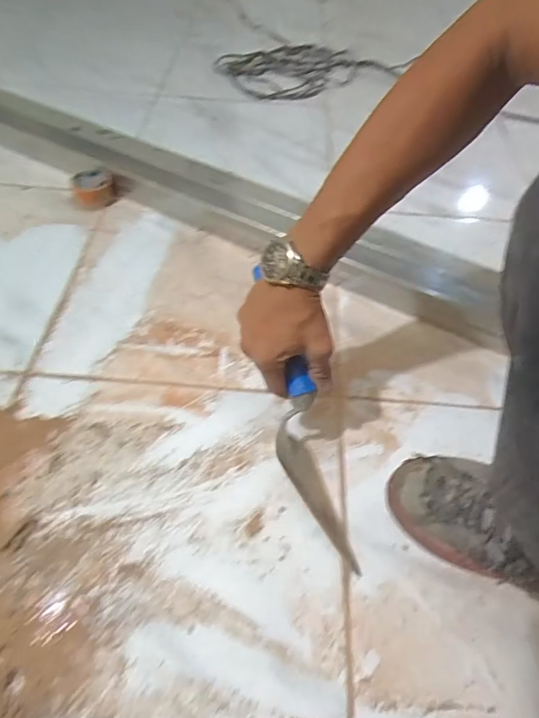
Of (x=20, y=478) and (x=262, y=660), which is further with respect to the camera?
(x=20, y=478)

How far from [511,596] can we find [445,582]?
0.211 ft

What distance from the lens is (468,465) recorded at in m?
0.469

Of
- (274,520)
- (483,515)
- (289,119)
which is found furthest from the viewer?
(289,119)

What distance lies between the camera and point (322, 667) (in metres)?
0.387

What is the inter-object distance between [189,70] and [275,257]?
875 millimetres

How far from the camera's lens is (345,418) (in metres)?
0.541

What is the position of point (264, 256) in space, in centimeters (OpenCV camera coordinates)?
(-0.4, -9.7, 41.1)

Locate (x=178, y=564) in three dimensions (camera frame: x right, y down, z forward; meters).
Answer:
(-0.091, 0.206, 0.434)

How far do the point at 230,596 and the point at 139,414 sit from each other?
23.1 centimetres

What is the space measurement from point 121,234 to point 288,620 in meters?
0.606

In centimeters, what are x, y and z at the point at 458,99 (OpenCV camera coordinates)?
(14.5, -19.9, 33.1)

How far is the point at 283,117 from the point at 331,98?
15.3 centimetres

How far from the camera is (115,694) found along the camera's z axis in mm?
371

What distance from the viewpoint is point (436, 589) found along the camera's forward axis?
429 millimetres

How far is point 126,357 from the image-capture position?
0.580m

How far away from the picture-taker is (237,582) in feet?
1.397

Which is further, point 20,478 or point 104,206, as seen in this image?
point 104,206

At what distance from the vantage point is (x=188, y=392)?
0.551 m

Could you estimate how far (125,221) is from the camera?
2.402 ft

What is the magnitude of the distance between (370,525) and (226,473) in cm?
16.7

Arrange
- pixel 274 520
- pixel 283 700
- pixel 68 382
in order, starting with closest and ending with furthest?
pixel 283 700 → pixel 274 520 → pixel 68 382

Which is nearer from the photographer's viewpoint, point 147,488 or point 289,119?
point 147,488
